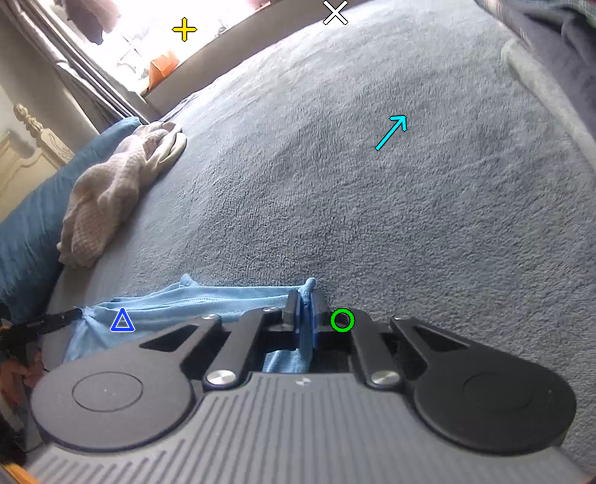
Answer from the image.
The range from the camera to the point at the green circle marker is 0.097 m.
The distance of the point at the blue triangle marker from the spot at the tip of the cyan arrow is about 0.317 m.
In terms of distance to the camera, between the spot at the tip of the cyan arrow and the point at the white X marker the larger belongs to the point at the white X marker.
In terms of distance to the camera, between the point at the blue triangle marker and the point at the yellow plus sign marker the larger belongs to the point at the yellow plus sign marker.
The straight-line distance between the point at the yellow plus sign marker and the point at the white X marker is 1.192 m.
